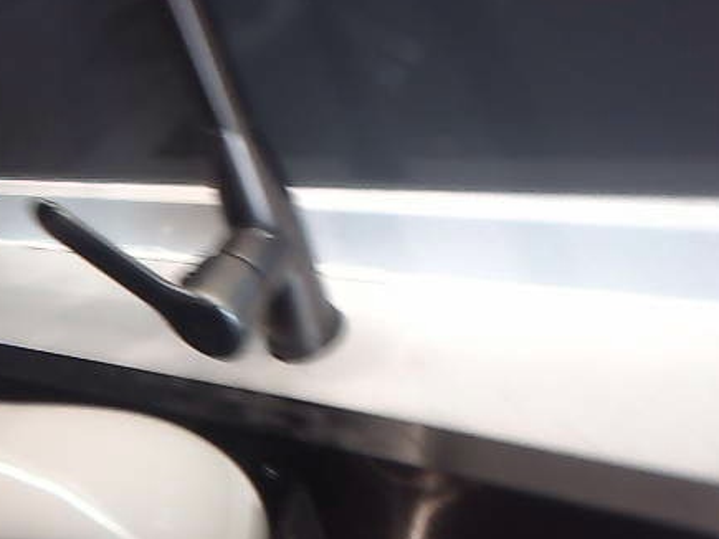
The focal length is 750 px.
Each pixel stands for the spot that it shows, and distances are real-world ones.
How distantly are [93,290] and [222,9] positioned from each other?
9.61 inches

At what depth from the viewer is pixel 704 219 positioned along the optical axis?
0.373 meters

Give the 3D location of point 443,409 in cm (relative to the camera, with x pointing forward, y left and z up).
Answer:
(38.9, -4.3, -7.1)

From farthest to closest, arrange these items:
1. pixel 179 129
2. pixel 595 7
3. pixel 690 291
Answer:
pixel 179 129, pixel 690 291, pixel 595 7

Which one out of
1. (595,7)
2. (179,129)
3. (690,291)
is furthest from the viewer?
(179,129)

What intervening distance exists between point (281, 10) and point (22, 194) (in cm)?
30.1

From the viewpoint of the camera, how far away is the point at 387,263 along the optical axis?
0.474 meters

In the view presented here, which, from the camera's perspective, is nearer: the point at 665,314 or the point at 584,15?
the point at 584,15

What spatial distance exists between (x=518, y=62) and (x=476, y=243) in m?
0.108

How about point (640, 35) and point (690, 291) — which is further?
point (690, 291)

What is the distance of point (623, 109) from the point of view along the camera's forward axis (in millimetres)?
364

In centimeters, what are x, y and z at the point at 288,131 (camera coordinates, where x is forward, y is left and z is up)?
(45.0, 4.3, 8.4)

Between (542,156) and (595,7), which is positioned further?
(542,156)

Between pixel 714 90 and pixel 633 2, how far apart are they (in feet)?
0.179

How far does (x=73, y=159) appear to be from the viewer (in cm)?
54.4

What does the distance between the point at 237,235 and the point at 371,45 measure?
12.3cm

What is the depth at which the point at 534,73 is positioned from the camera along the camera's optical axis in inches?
14.50

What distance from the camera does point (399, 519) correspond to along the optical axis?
0.345 m

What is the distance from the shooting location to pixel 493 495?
342 millimetres

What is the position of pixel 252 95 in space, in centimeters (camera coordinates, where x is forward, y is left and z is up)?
(44.2, 6.4, 10.4)

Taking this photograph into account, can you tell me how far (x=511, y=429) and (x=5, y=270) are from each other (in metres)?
0.434

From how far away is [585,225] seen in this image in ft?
1.294

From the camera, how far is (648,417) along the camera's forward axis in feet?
1.172
